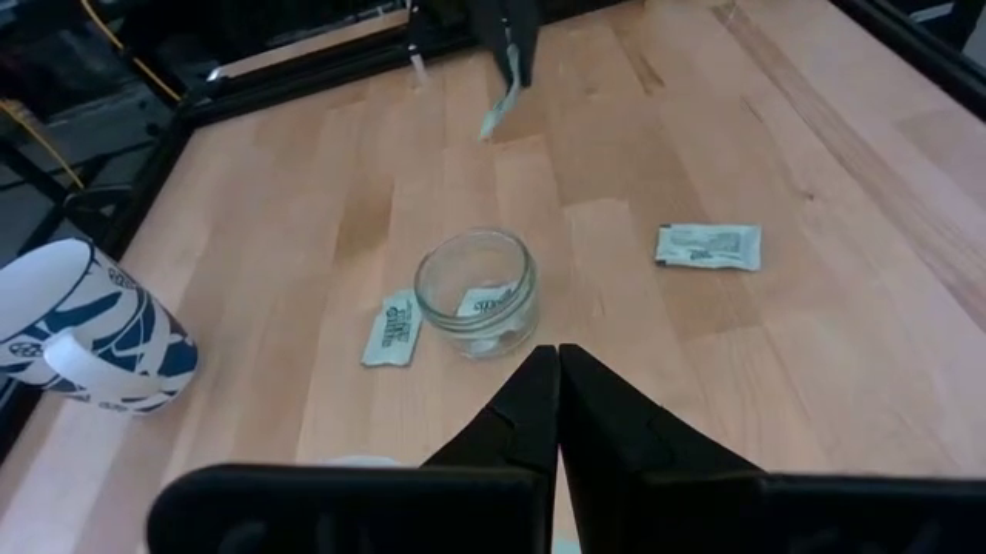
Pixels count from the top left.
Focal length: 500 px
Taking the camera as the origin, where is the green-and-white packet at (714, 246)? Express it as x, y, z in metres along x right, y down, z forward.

[0.137, -0.022, 0.315]

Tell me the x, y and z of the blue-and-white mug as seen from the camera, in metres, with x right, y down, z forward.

[-0.236, 0.037, 0.291]

